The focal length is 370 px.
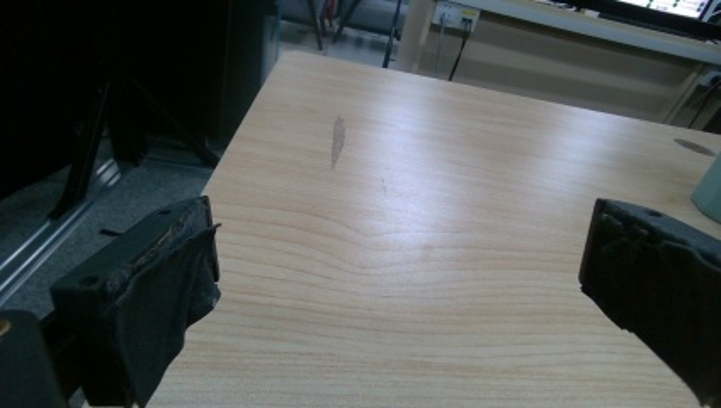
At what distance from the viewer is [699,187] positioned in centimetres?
32.2

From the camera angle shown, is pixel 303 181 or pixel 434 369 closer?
pixel 434 369

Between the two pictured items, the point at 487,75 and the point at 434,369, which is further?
the point at 487,75

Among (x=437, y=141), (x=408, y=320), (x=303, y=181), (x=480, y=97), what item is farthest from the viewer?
(x=480, y=97)

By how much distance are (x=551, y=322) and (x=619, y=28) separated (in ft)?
5.264

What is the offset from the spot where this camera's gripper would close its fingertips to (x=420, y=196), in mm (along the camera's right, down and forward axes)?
(30, -7, 134)

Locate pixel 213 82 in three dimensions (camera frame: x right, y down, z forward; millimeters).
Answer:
(-509, -421, 1269)

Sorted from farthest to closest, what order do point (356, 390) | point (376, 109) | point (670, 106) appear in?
point (670, 106)
point (376, 109)
point (356, 390)

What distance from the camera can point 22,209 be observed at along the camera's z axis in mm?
1065

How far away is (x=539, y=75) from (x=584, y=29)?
21.5cm

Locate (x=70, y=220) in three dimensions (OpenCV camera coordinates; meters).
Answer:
(-0.852, 0.046, 1.074)

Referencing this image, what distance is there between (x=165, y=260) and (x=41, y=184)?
1.462 m

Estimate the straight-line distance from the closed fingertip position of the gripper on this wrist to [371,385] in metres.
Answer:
0.066

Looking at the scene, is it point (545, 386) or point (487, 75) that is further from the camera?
point (487, 75)

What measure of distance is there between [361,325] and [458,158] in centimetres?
19.5

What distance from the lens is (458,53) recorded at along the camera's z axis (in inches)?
58.78

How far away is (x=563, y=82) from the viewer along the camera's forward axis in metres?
1.518

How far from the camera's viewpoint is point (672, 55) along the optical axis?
1.408 metres

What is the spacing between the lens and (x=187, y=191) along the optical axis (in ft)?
4.244

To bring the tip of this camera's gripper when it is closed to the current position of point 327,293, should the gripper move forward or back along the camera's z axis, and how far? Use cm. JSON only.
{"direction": "forward", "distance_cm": 5.1}

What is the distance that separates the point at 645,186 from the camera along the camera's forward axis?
1.120ft

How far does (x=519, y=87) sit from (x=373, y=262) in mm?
1605

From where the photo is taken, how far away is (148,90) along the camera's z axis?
1.171 metres

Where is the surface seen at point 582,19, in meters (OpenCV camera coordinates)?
(0.810, -0.676, 1.338)

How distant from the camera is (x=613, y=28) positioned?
133.7cm

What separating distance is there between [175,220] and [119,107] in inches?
52.38

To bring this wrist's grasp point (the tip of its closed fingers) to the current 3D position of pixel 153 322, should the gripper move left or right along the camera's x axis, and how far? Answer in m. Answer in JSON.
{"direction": "left", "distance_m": 0.046}
